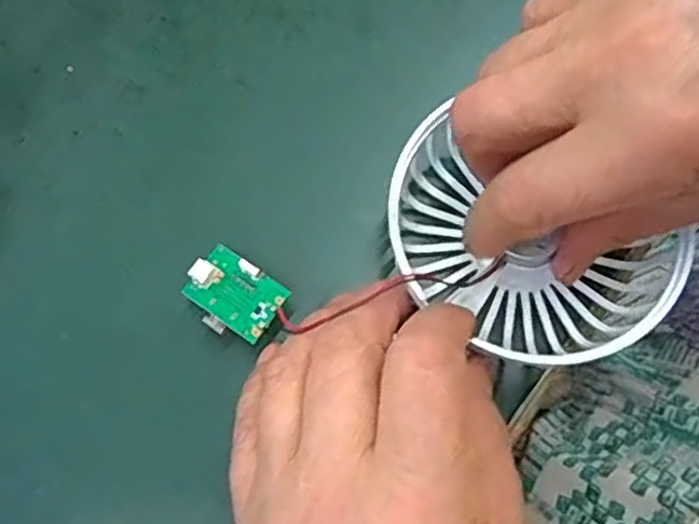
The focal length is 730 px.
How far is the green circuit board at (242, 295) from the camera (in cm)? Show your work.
Edges: (190, 266), (272, 324)
Physical size: about 3.2 cm
Size in the image = sqrt((272 - 190)^2 + (324 - 266)^2) = 100 px
Distance = focal length * physical size / size in the image = 730 * 3.2 / 100 = 23.4 cm
